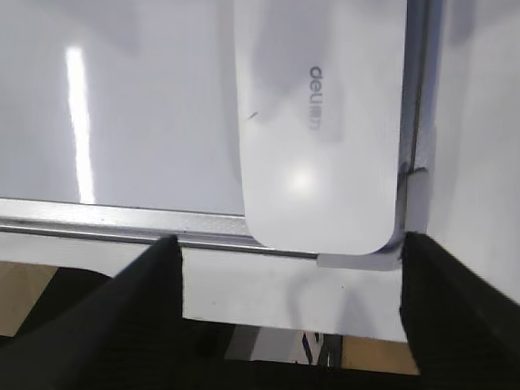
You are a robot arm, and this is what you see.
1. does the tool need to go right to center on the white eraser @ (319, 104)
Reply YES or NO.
YES
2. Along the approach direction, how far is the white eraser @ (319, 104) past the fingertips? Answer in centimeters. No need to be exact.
That'd be 6 cm.
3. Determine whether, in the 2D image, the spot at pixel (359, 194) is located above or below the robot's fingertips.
In the 2D image, the spot at pixel (359, 194) is above the robot's fingertips.
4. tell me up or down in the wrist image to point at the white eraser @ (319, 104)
Nudge it up.
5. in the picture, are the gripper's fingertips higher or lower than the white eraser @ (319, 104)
The gripper's fingertips are lower in the picture.
